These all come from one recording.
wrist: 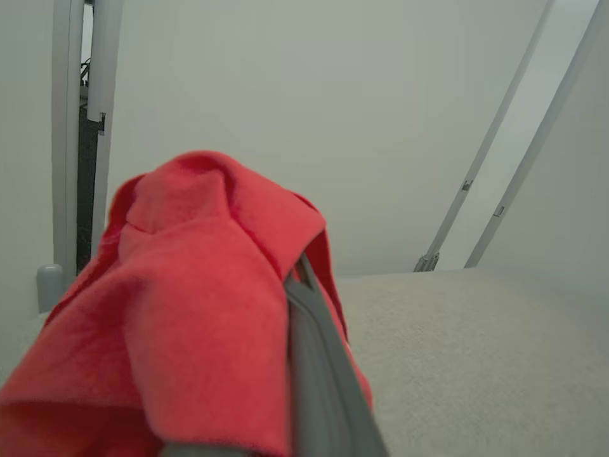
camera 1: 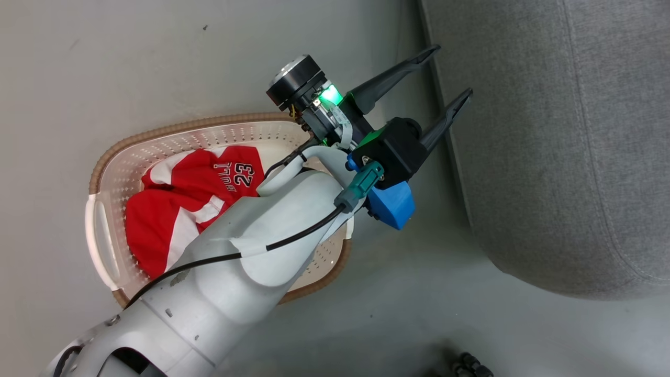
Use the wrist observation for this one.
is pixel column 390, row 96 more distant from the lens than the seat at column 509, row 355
Yes.
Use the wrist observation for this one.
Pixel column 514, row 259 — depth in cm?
Roughly 98.8 cm.
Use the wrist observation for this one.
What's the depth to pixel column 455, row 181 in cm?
Roughly 108.0 cm.
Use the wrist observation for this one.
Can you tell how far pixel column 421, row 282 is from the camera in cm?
Roughly 54.3 cm.
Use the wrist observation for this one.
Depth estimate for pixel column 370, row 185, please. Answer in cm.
Roughly 84.0 cm.
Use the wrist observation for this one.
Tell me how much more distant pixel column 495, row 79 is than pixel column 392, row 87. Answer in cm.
Roughly 21.4 cm.
